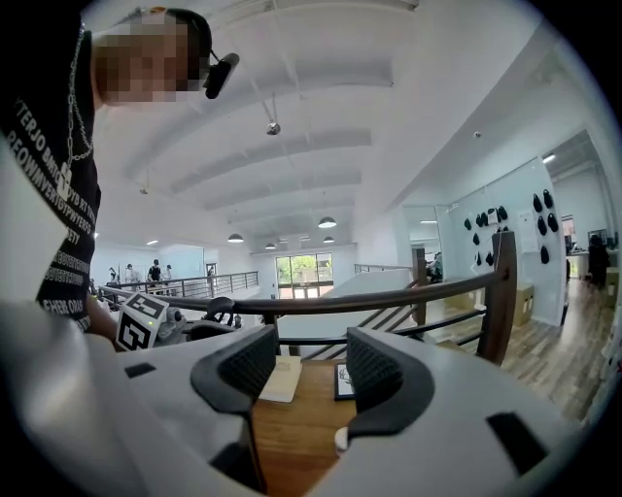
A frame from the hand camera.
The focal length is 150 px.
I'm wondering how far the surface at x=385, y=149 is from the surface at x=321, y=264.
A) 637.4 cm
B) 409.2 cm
B
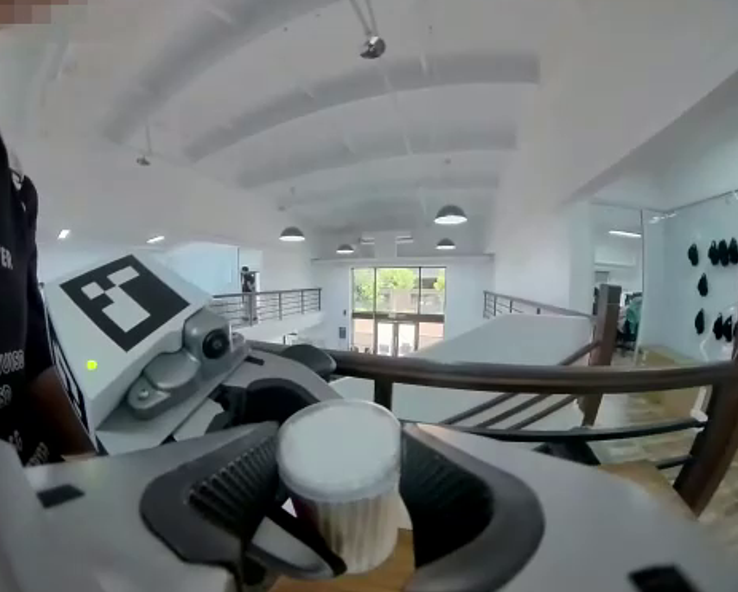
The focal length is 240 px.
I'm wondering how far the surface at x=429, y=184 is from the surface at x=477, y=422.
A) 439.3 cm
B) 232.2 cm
A
